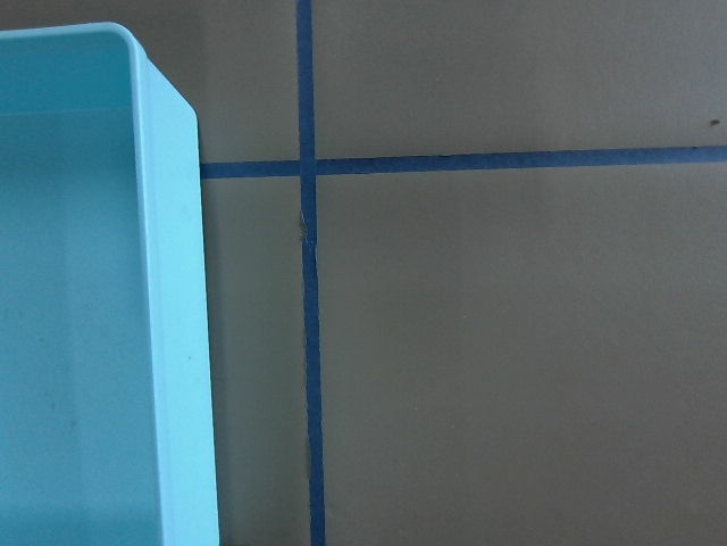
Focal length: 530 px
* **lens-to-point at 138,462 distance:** 35.4cm
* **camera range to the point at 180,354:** 28.5cm
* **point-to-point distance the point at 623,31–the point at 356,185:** 19.7cm
